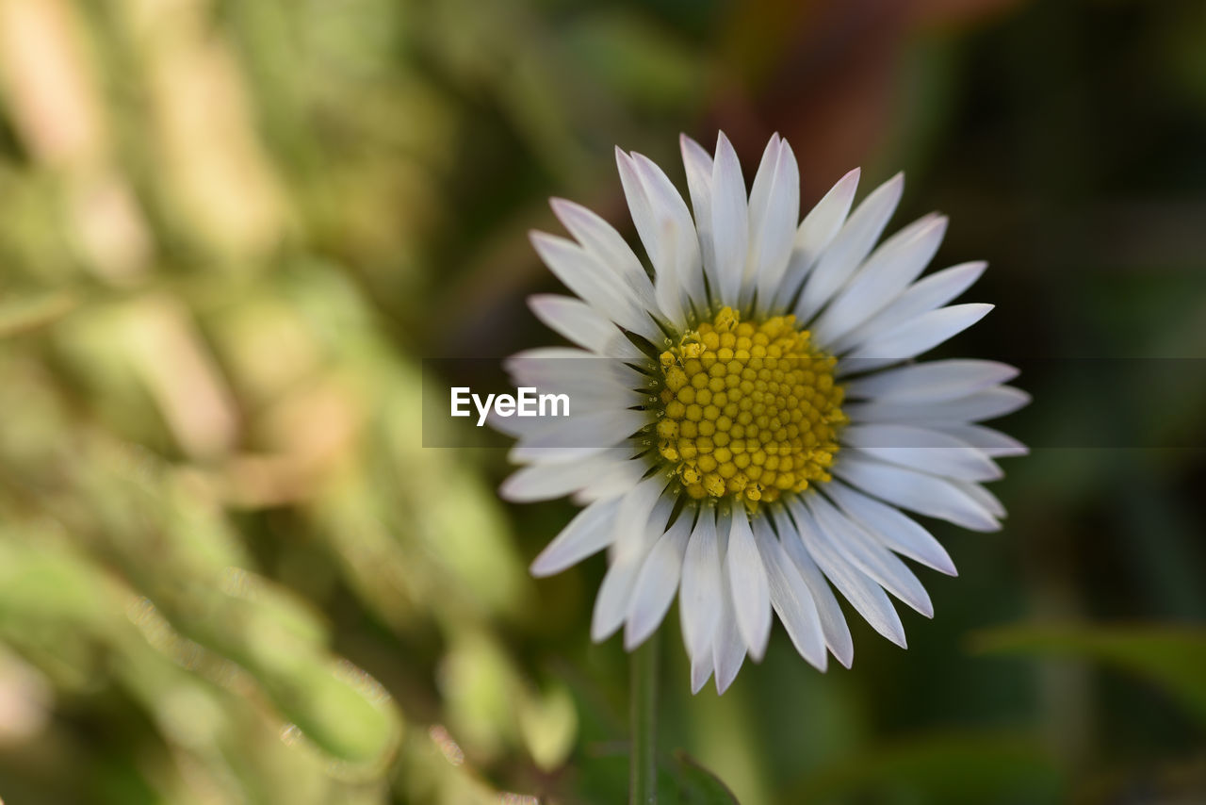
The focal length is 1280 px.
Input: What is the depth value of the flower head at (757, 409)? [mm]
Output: 54 mm
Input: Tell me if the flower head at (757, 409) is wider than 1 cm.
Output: yes
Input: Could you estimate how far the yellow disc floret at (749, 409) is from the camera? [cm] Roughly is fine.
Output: 5 cm
